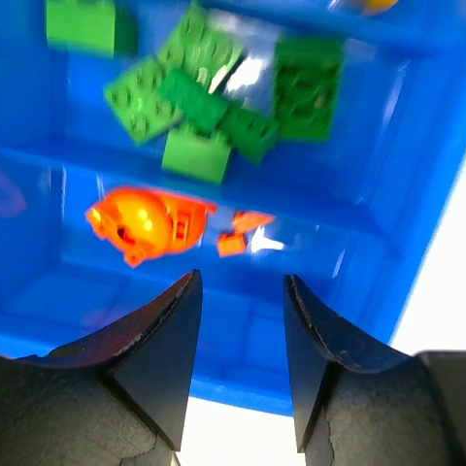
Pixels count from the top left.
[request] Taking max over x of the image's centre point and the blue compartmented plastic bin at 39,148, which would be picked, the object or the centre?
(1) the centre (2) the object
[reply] 1
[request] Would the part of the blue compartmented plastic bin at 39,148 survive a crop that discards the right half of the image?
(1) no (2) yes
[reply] 2
